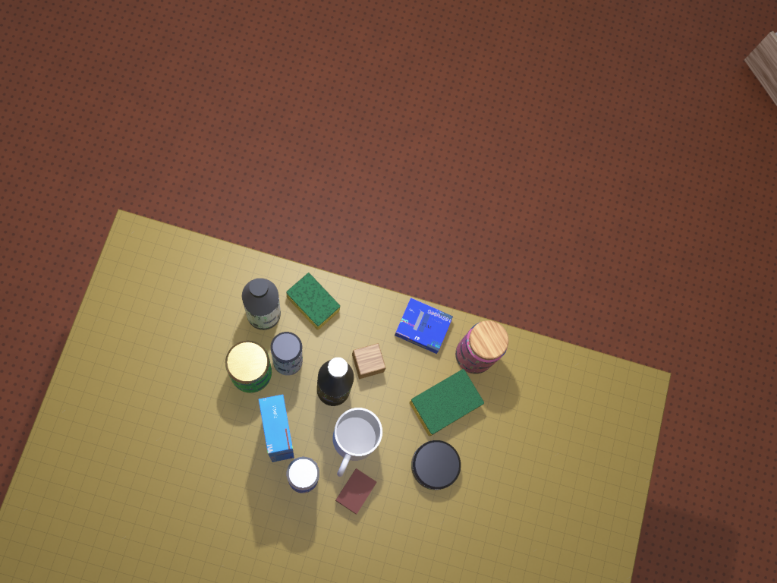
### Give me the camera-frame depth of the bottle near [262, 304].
about 1.47 m

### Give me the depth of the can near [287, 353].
about 1.47 m

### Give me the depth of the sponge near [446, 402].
about 1.56 m

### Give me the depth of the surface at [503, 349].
about 1.49 m

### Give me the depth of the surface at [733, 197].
about 2.49 m

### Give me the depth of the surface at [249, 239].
about 2.33 m

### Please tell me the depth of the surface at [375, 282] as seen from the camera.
about 2.33 m

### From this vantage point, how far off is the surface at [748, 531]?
about 2.25 m

